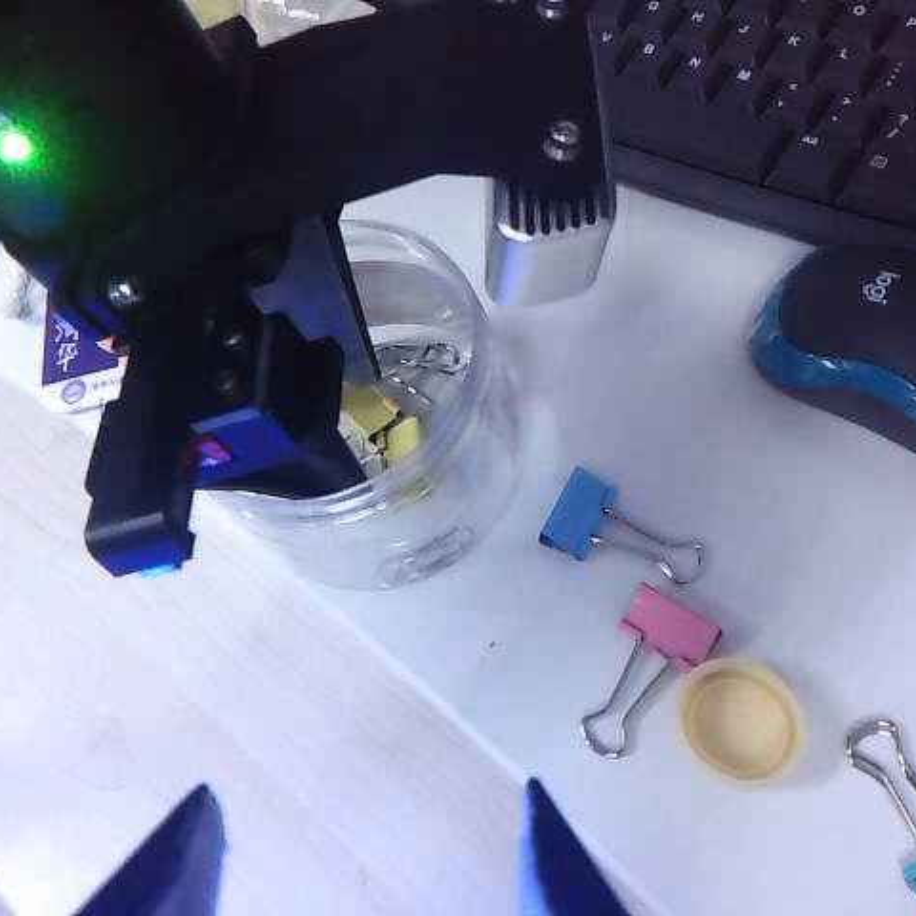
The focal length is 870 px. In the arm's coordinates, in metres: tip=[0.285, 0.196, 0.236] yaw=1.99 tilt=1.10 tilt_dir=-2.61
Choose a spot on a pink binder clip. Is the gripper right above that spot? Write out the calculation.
Pink binder clip: pixel (686, 638)
Where the gripper would land: (551, 906)
Offset right in the image ~ 0.042 m
Offset up in the image ~ 0.067 m
Image right, in the arm's axes = (cos(yaw), sin(yaw)) = (cos(1.99), sin(1.99)) = (-0.407, 0.913)
Image up, in the arm's axes = (-sin(yaw), cos(yaw)) = (-0.913, -0.407)
Move = offset right * image right + offset up * image up = 0.042 * (-0.407, 0.913) + 0.067 * (-0.913, -0.407) = (-0.078, 0.011) m
New position = tip + move = (0.285, 0.196) + (-0.078, 0.011) = (0.207, 0.207) m
Length of the move = sqrt((-0.078)**2 + 0.011**2) = 0.079 m
Lined up (within 0.02 m)? 0.079 >= 0.02, so no
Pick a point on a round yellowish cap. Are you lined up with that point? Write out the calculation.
Round yellowish cap: pixel (741, 716)
Where the gripper would land: (551, 906)
Offset right in the image ~ 0.054 m
Offset up in the image ~ 0.046 m
Image right, in the arm's axes = (cos(yaw), sin(yaw)) = (cos(1.99), sin(1.99)) = (-0.407, 0.913)
Image up, in the arm's axes = (-sin(yaw), cos(yaw)) = (-0.913, -0.407)
Move = offset right * image right + offset up * image up = 0.054 * (-0.407, 0.913) + 0.046 * (-0.913, -0.407) = (-0.064, 0.031) m
New position = tip + move = (0.285, 0.196) + (-0.064, 0.031) = (0.221, 0.227) m
Length of the move = sqrt((-0.064)**2 + 0.031**2) = 0.071 m
Lined up (within 0.02 m)? 0.071 >= 0.02, so no
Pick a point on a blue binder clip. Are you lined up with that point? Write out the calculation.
Blue binder clip: pixel (584, 506)
Where the gripper would land: (551, 906)
Offset right in the image ~ 0.016 m
Offset up in the image ~ 0.110 m
Image right, in the arm's axes = (cos(yaw), sin(yaw)) = (cos(1.99), sin(1.99)) = (-0.407, 0.913)
Image up, in the arm's axes = (-sin(yaw), cos(yaw)) = (-0.913, -0.407)
Move = offset right * image right + offset up * image up = 0.016 * (-0.407, 0.913) + 0.110 * (-0.913, -0.407) = (-0.107, -0.030) m
New position = tip + move = (0.285, 0.196) + (-0.107, -0.030) = (0.178, 0.166) m
Length of the move = sqrt((-0.107)**2 + (-0.030)**2) = 0.111 m
Lined up (within 0.02 m)? 0.111 >= 0.02, so no
